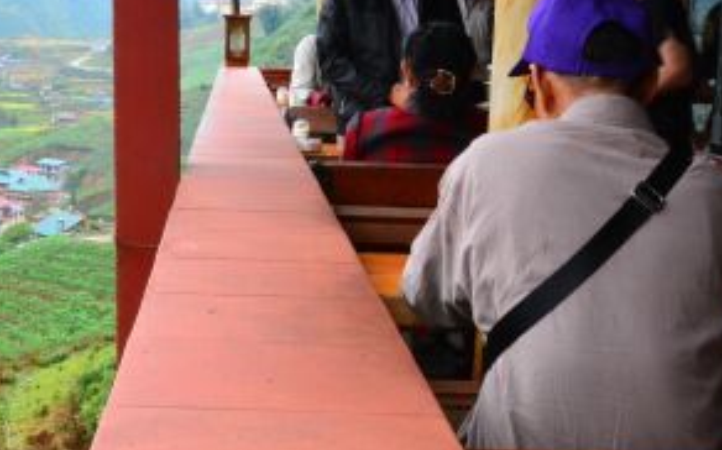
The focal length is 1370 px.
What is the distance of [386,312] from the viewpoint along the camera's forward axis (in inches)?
105

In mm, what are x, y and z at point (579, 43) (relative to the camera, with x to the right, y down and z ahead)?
(354, -296, 2247)

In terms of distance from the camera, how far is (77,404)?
40713 millimetres

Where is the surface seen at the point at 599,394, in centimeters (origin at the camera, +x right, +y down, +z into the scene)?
(35, 25, 210)

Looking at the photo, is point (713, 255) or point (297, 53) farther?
point (297, 53)

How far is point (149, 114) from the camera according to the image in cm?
431

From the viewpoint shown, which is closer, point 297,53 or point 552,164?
point 552,164

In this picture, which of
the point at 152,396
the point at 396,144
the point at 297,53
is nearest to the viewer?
the point at 152,396

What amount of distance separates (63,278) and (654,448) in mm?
63070

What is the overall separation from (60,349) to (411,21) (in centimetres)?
4652

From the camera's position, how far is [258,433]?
1.95 m

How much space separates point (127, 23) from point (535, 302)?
2.52 metres

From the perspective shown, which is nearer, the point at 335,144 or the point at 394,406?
the point at 394,406

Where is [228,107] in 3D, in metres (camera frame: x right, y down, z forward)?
(-0.75, -0.67, 7.71)

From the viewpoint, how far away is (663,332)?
2.10m

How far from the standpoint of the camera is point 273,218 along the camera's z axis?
11.9 ft

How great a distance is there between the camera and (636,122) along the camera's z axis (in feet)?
7.32

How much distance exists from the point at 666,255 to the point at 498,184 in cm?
27

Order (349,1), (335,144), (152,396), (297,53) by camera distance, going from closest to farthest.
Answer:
(152,396) → (349,1) → (335,144) → (297,53)

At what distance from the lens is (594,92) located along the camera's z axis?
2.26 m

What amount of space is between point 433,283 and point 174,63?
7.10 ft

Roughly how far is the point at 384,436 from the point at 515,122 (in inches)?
95.0

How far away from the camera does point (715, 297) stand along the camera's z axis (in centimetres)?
214
